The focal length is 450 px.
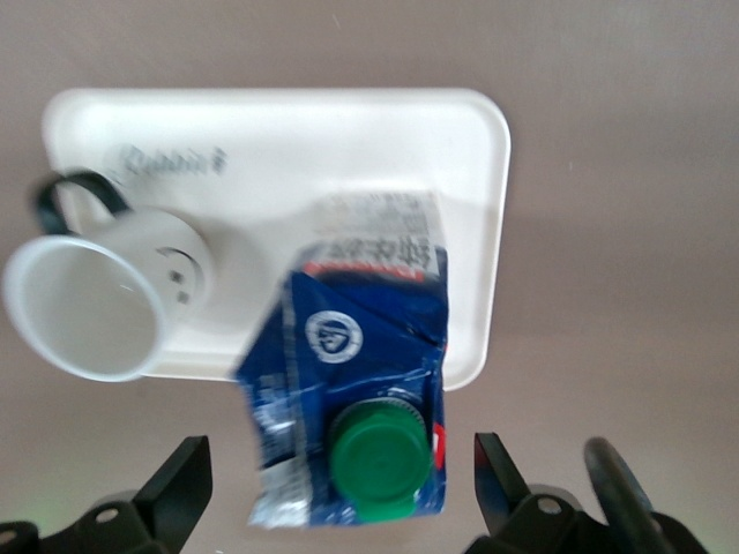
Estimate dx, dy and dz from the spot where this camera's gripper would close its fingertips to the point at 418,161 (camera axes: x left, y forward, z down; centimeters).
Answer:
(-4.2, 13.3, -13.8)

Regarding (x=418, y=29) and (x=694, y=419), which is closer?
(x=418, y=29)

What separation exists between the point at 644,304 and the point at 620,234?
0.06 meters

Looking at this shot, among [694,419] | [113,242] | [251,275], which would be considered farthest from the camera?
[694,419]

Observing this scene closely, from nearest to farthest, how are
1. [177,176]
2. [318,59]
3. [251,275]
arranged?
[318,59] → [177,176] → [251,275]

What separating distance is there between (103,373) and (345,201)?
0.19 m

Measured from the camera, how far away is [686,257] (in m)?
0.31

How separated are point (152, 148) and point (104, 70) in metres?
0.06

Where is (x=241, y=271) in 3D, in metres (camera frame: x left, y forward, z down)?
(0.099, 0.341, -0.005)

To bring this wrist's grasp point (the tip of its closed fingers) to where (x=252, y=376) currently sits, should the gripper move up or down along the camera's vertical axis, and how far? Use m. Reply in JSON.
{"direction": "up", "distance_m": 0.027}

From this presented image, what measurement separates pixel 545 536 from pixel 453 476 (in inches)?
13.48

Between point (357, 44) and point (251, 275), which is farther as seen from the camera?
point (251, 275)

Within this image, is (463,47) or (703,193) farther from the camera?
(703,193)

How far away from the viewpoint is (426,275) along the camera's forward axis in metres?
0.17

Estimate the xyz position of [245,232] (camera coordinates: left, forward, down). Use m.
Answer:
(0.093, 0.328, -0.034)

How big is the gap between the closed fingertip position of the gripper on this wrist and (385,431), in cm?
3.4

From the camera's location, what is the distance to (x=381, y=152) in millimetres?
297

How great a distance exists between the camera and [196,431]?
412 millimetres

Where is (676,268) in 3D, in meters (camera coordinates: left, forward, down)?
(-0.217, 0.316, -0.007)

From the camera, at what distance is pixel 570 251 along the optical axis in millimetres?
317

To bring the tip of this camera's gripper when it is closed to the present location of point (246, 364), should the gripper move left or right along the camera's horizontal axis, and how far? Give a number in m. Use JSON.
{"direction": "left", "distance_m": 0.032}

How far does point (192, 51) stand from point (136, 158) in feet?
0.28

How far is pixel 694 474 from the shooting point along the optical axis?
1.270 ft

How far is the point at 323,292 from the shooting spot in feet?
0.51

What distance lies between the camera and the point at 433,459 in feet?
0.48

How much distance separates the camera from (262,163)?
0.31 m

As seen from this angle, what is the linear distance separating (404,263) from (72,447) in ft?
1.42
